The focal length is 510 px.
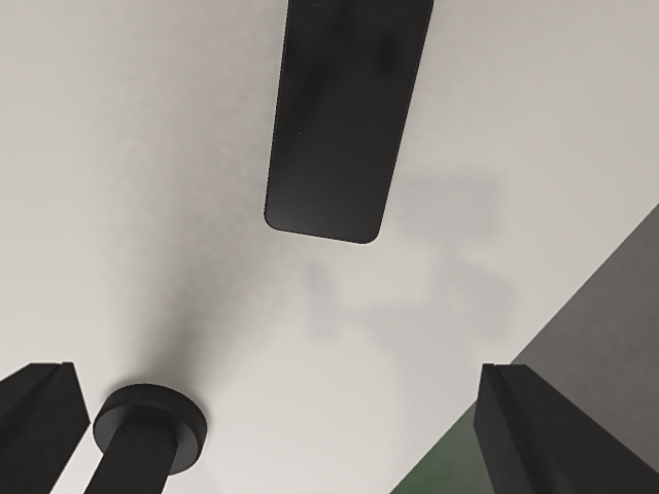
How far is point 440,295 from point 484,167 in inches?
3.84

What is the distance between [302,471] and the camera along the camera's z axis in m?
0.454

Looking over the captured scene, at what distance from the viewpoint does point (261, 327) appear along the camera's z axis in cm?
38.1

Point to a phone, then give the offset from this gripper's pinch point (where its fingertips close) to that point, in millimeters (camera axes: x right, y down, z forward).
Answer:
[342,113], offset (18, -108, 189)

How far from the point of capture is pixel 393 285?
1.178 ft

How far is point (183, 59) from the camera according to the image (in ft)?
0.959

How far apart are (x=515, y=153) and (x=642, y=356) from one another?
125.6 centimetres

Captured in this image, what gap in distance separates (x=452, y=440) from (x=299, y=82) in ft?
4.605

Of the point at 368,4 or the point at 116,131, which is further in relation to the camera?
the point at 116,131

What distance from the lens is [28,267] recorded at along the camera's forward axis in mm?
363

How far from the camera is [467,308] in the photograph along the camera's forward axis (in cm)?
36.6

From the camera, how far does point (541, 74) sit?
0.950ft

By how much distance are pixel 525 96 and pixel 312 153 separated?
129mm

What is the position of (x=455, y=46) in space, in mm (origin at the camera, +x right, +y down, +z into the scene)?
(71, -112, 284)

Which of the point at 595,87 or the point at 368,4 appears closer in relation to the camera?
the point at 368,4

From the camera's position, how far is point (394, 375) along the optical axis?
0.398 meters

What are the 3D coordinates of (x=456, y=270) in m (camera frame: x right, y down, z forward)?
(0.088, 0.016, 0.351)

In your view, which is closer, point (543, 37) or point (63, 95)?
point (543, 37)
